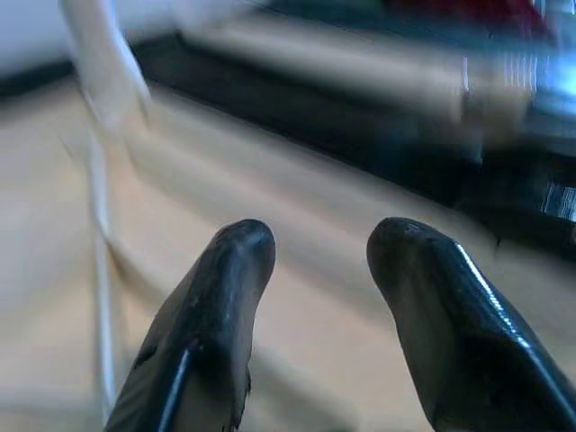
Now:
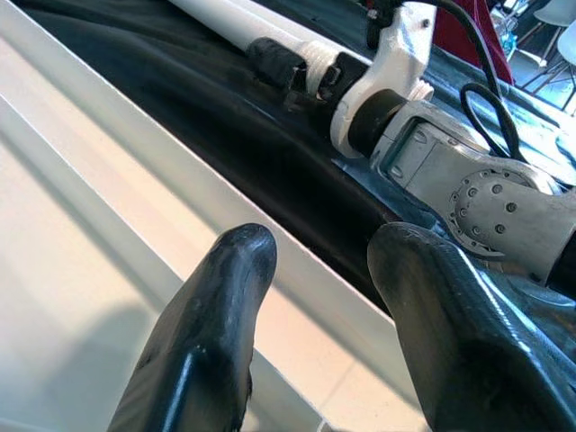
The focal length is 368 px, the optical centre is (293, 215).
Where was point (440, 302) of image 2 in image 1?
on the gripper
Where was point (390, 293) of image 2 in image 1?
on the gripper
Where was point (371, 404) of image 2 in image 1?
out of view
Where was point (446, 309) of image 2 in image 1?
on the gripper
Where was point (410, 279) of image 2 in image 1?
on the gripper
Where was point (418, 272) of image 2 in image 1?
on the gripper
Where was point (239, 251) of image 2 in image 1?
on the gripper
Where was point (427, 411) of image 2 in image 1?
on the gripper
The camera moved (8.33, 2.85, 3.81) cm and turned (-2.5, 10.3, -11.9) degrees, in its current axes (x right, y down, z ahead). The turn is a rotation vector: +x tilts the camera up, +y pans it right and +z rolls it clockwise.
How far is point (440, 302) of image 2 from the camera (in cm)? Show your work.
In image 1: it moves with the camera, so can't triangulate
Estimated depth ≈ 6.7 cm
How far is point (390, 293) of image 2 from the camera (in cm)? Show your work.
In image 1: it moves with the camera, so can't triangulate
Estimated depth ≈ 9.1 cm
